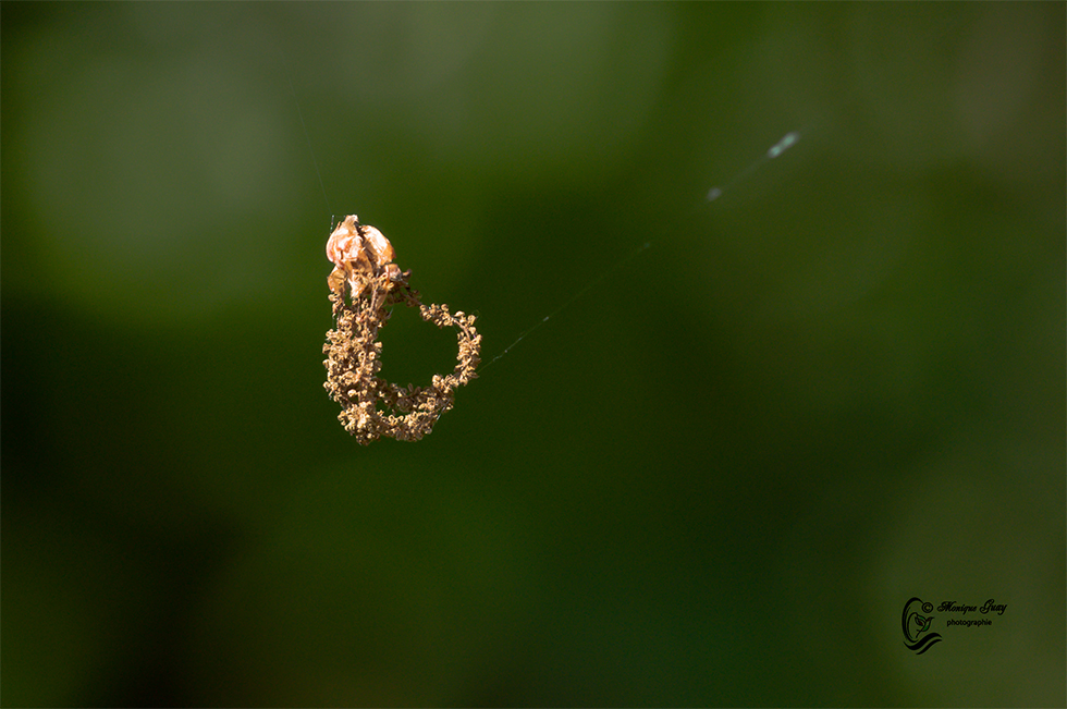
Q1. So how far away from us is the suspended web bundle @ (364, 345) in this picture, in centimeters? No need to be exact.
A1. 8 centimeters

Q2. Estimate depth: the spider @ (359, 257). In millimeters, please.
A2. 77 millimeters

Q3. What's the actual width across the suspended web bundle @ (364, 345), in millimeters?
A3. 17 millimeters

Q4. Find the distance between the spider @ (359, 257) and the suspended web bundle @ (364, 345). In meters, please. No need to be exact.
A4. 0.01 meters

